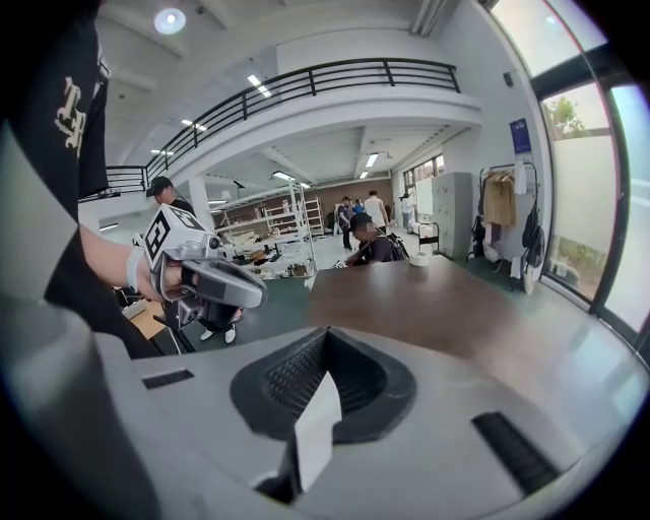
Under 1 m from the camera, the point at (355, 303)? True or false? True
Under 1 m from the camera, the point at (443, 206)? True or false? False
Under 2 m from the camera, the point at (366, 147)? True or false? False
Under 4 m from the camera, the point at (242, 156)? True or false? True
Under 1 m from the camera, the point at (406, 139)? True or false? False
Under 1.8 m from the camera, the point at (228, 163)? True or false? False
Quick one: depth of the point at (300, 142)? About 2.89 m
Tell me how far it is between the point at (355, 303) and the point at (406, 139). About 4.44 m
